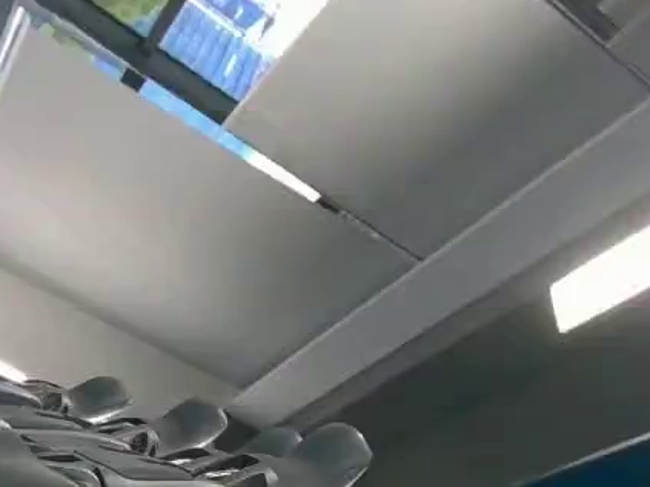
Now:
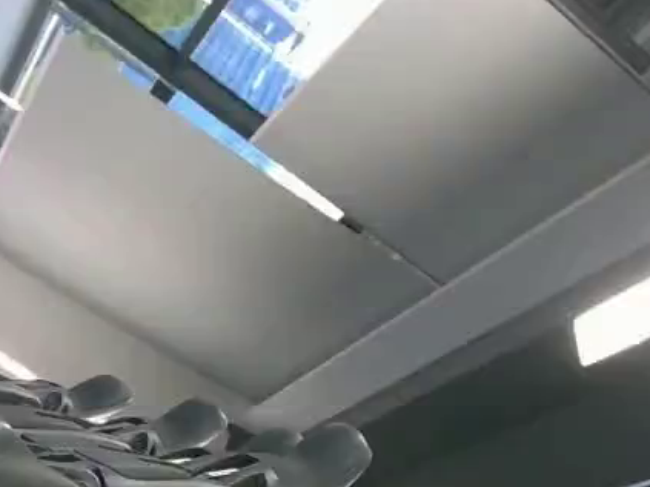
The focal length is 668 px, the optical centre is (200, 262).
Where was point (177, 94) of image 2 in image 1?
[148, 82]
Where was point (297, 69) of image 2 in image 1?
[268, 53]
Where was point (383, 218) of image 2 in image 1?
[359, 197]
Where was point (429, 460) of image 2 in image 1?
[417, 434]
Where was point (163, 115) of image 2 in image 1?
[135, 104]
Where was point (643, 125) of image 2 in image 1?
[610, 91]
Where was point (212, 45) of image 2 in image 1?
[182, 32]
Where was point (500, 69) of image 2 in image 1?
[468, 43]
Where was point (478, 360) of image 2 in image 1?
[460, 333]
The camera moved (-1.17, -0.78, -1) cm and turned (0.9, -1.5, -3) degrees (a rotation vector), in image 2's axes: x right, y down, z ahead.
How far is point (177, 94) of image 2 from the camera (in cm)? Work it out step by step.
Match in image 1: (148, 82)
Lens distortion: small
Corrected for the turn = (148, 82) rotated by (-0.9, 1.5, 3) degrees = (175, 91)
Disparity in y = 91 - 94 = -3 px, too small to triangulate
Depth by eye ≈ 328.1 cm
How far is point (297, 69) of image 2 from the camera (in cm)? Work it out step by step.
Match in image 1: (268, 53)
Lens distortion: small
Corrected for the turn = (268, 53) rotated by (-0.9, 1.5, 3) degrees = (296, 68)
Disparity in x = 296 - 297 = -1 px, too small to triangulate
Depth by eye ≈ 310.8 cm
